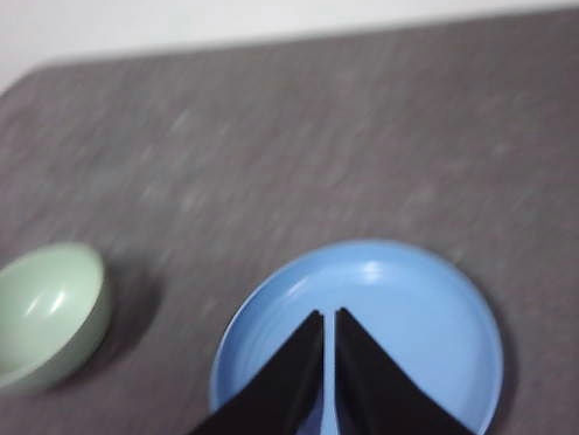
true distance the blue plate at (398,308) to the spot at pixel (536,161) = 0.197 m.
depth reading for the blue plate at (398,308) = 0.398 m.
the green bowl at (26,319) depth value = 0.506 m.
the green bowl at (26,319) to the spot at pixel (439,20) dist = 0.599 m.
depth separation the spot at pixel (256,190) to the spot at pixel (78,59) = 0.400 m.
the spot at pixel (267,308) observed depth = 0.427 m.
the spot at pixel (439,20) depth = 0.692 m.
